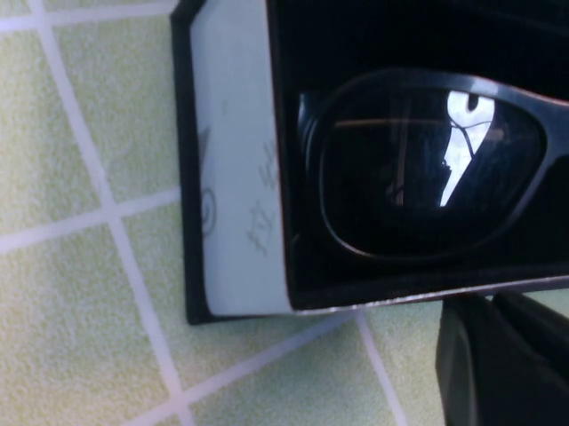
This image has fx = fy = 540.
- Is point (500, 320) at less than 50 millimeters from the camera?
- No.
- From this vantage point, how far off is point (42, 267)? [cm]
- Around 10.8 centimeters.
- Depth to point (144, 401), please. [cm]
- Roughly 11.2 centimeters from the viewpoint.
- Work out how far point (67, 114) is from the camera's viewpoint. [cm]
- Roughly 11.7 centimeters.
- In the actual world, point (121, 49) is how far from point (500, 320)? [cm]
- approx 10.0 centimeters
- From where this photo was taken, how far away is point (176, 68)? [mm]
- It's roughly 127 millimeters from the lens.
